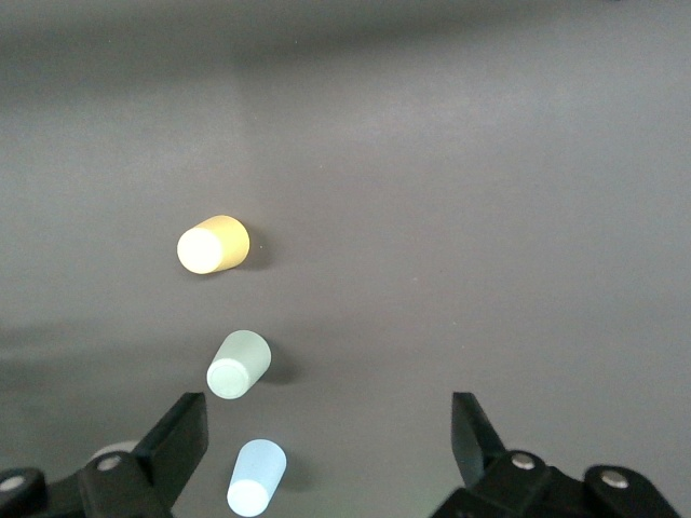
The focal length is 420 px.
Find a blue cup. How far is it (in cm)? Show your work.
Position in the image: (257, 477)
Edge pixels: (233, 471), (277, 485)
Apparent size = √((277 - 233)² + (485 - 471)²) = 46 px
Real size ≈ 6.6 cm
Depth = focal length × real size / apparent size = 420 × 6.6 / 46 = 60.3 cm
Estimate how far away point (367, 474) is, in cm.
65.1
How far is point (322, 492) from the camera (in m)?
0.660
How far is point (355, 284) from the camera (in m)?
0.597
